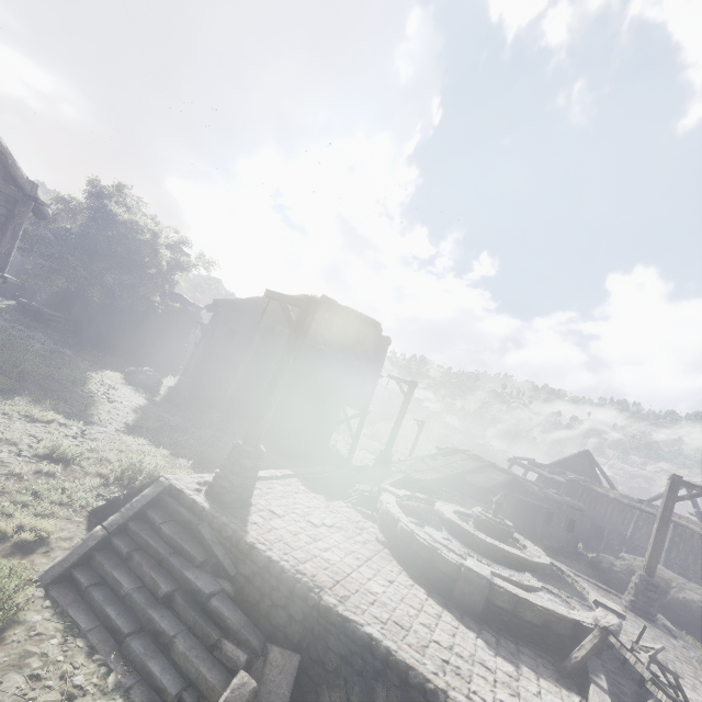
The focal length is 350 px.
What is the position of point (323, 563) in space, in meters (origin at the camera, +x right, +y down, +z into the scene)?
(-0.53, 3.99, 6.60)

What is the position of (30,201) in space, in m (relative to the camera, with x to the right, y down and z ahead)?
(-11.32, -5.28, 12.38)

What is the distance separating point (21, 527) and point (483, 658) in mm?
8490

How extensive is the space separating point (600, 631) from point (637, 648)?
7.40 feet

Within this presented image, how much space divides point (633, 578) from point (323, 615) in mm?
12916

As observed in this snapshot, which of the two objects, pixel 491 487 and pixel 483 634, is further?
pixel 491 487

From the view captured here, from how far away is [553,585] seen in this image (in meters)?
9.21

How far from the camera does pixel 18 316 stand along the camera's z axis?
23266 millimetres

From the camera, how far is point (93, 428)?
12.5 metres

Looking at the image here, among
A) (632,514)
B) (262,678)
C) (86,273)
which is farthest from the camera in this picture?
(632,514)

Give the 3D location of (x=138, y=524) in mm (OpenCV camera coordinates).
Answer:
(-3919, 3210, 6480)

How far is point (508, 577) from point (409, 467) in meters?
20.4

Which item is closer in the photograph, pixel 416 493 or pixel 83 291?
pixel 416 493

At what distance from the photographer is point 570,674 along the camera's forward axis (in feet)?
19.9

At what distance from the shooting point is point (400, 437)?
241ft

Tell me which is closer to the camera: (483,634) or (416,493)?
(483,634)

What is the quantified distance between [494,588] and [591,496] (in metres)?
32.4

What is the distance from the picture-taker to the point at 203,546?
6.29 metres

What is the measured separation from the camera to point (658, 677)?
6992 mm

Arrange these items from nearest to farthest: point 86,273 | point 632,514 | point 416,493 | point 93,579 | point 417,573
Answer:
point 93,579 < point 417,573 < point 416,493 < point 86,273 < point 632,514

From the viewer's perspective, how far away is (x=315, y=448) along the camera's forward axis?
22734mm

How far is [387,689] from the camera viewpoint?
15.3ft

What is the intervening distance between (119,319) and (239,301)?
1358 cm
